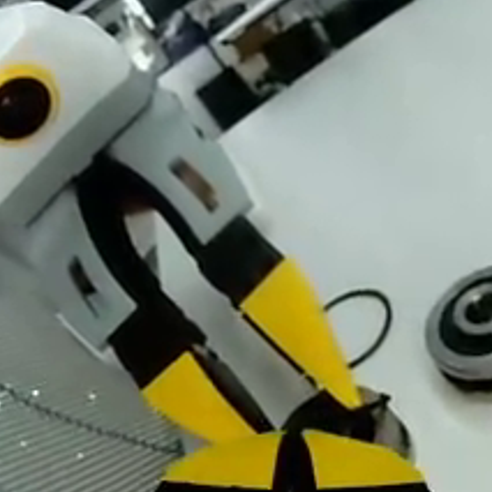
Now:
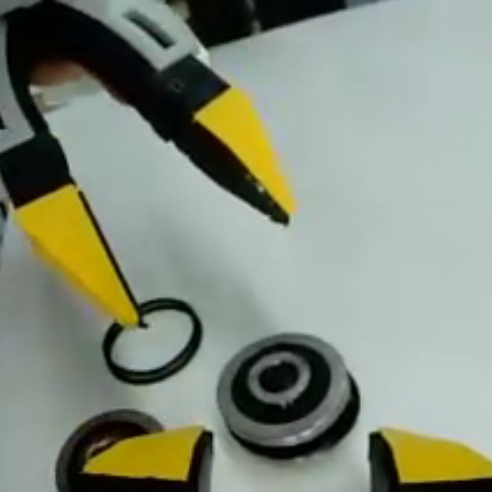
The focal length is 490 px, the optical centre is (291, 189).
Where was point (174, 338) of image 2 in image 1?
[364, 320]
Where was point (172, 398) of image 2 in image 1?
[378, 373]
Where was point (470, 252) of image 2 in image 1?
out of view
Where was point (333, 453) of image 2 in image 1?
out of view
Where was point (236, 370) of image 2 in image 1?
[439, 318]
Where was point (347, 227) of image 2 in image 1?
out of view
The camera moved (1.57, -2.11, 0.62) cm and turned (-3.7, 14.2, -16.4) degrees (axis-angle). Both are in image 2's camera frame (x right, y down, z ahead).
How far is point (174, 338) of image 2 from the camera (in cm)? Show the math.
Same point in image 1: (364, 320)
Lens distortion: too large to triangulate
Estimated depth ≈ 19.3 cm
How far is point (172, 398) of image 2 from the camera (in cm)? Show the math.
Same point in image 1: (378, 373)
Lens distortion: too large to triangulate
Estimated depth ≈ 16.6 cm
